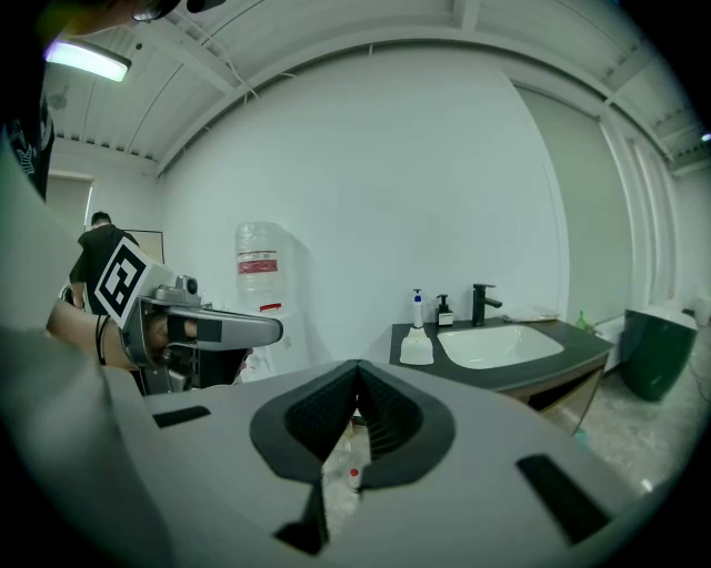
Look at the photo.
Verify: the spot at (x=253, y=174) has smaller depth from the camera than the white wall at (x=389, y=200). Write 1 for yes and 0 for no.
0
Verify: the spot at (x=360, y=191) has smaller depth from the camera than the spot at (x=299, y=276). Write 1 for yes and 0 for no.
1
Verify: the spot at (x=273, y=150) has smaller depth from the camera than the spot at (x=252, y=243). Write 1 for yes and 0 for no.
0
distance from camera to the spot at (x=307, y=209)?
roughly 87.4 cm
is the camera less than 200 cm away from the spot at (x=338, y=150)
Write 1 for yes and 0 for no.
1
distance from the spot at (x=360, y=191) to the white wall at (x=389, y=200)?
roughly 15.7 cm
